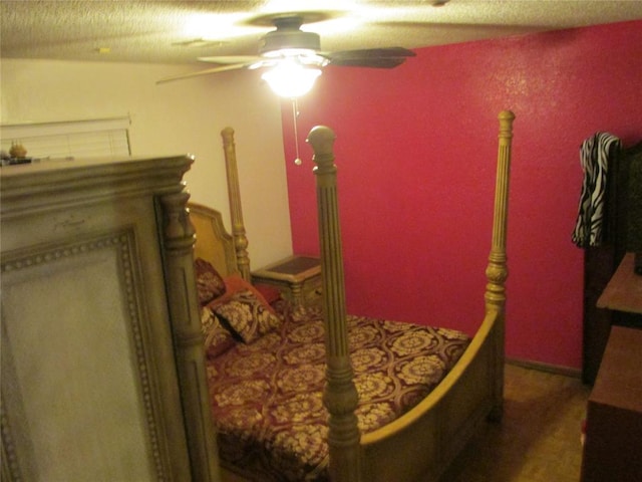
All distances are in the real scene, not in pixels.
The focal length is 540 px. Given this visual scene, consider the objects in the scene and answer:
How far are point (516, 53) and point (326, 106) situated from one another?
4.86 feet

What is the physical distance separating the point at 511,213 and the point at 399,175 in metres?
0.87

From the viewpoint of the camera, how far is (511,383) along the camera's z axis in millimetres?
3699

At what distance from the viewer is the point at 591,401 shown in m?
1.72

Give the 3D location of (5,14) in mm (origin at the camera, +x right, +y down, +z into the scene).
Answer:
(-960, -689, 1647)

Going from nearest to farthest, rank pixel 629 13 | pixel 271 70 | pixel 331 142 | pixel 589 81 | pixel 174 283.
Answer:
pixel 174 283
pixel 331 142
pixel 271 70
pixel 629 13
pixel 589 81

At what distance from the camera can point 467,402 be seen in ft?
9.41

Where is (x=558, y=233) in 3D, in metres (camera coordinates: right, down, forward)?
(1.57, -0.05, 3.57)

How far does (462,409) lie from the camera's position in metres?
2.81

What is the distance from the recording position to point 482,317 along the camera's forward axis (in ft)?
13.2

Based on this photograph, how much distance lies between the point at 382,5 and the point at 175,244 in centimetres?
138

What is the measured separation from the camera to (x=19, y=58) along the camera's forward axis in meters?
2.87

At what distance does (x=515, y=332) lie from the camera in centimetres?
389

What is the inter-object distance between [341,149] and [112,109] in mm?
1751

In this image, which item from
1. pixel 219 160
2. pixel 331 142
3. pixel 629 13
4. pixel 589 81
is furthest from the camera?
pixel 219 160

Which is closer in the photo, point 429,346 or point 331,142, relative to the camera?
point 331,142

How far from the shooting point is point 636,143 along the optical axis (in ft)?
10.4

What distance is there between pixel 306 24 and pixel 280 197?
2376mm

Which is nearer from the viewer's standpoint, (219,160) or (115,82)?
(115,82)

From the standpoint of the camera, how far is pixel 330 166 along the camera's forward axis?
173 centimetres

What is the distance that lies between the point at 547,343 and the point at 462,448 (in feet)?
4.25

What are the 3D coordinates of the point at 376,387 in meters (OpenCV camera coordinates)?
(0.27, 0.71, 2.62)

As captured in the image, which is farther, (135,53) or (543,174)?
(543,174)
